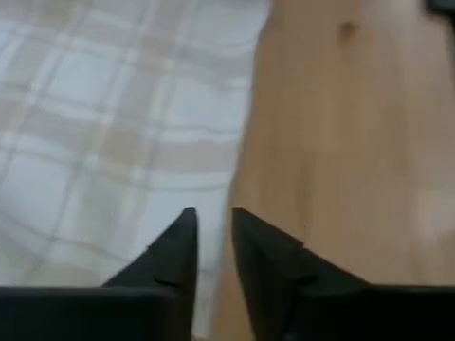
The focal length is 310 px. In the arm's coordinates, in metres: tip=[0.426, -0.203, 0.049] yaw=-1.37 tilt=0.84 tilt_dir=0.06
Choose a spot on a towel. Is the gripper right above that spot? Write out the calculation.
Towel: at (63, 103)
Where the gripper would land: (192, 255)
Offset right in the image ~ -0.075 m
Offset up in the image ~ 0.084 m
Image right, in the arm's axes = (cos(yaw), sin(yaw)) = (cos(-1.37), sin(-1.37)) = (0.199, -0.980)
Image up, in the arm's axes = (-sin(yaw), cos(yaw)) = (0.980, 0.199)
Move = offset right * image right + offset up * image up = -0.075 * (0.199, -0.980) + 0.084 * (0.980, 0.199) = (0.067, 0.090) m
Target = tip + move = (0.426, -0.203) + (0.067, 0.090) = (0.493, -0.113) m
Length of the move = sqrt(0.067**2 + 0.090**2) = 0.112 m
Lined up (within 0.02 m)? 0.112 >= 0.02, so no
